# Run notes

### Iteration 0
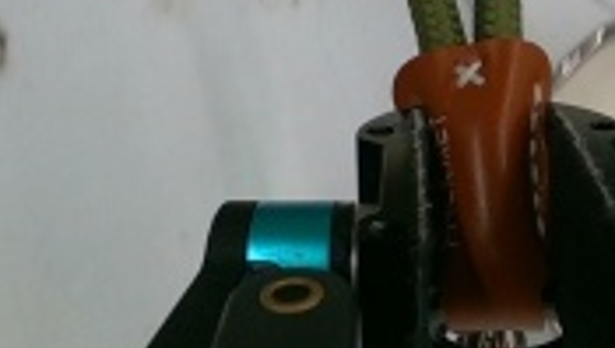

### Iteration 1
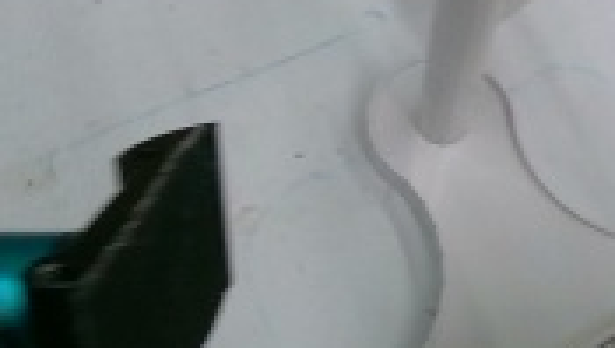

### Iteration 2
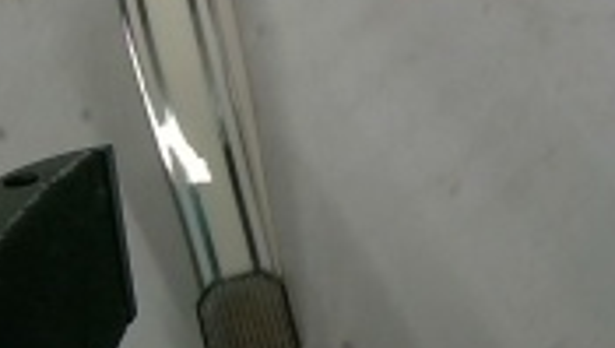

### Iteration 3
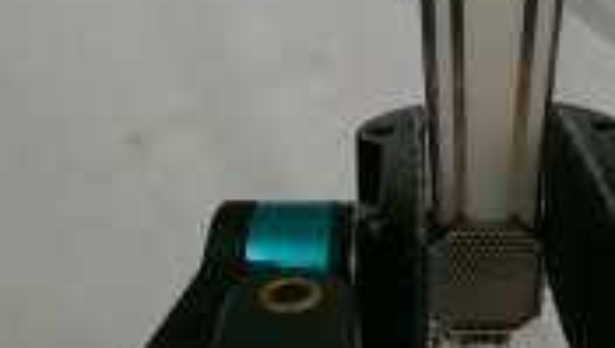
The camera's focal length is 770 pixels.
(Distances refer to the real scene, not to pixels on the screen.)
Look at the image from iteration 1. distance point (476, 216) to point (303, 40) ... 0.107 metres
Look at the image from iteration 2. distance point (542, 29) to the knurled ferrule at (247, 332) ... 0.081 metres
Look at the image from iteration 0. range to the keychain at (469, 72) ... 0.089 metres
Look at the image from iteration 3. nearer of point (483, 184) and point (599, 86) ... Point (483, 184)
